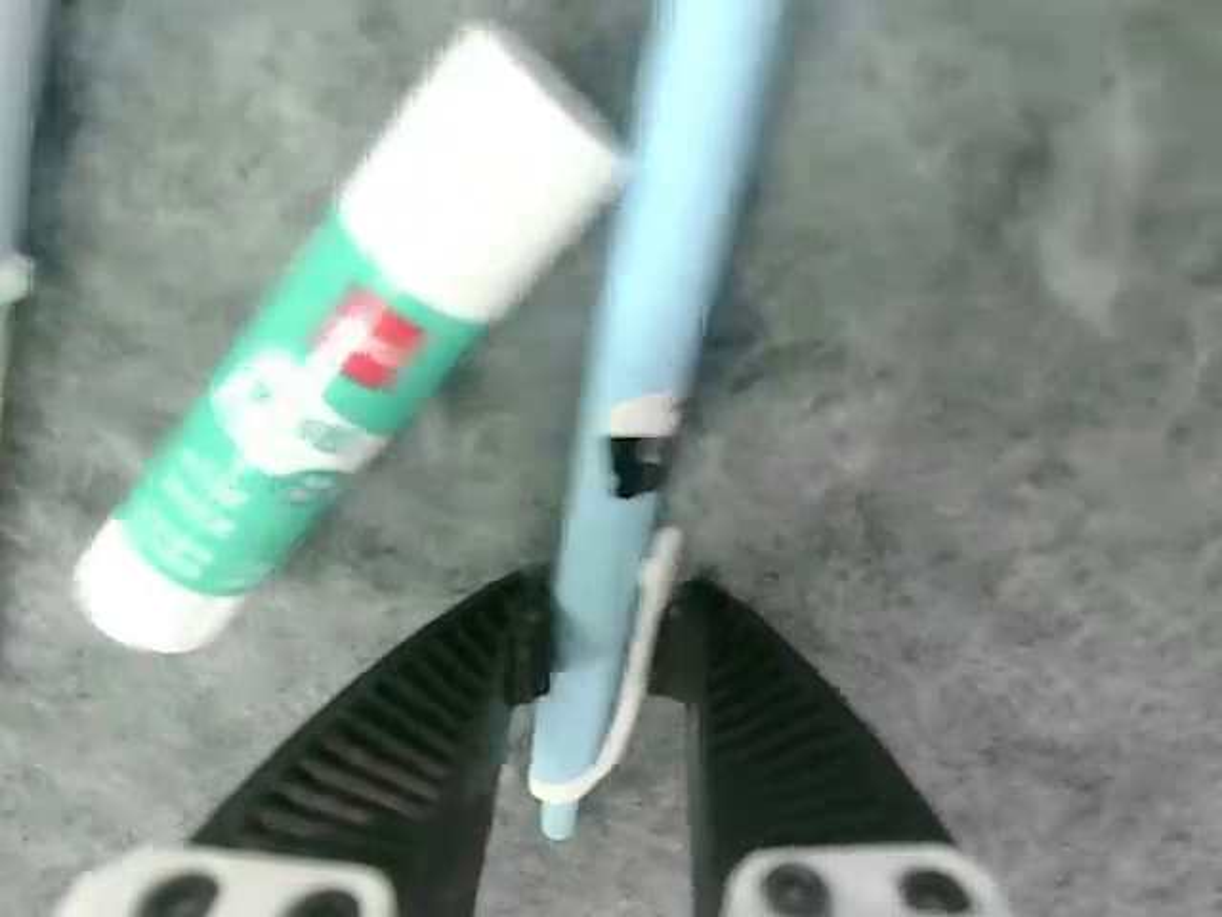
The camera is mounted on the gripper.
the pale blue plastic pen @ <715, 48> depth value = 7.9 centimetres
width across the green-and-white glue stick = 1.8 centimetres
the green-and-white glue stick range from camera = 7.6 centimetres
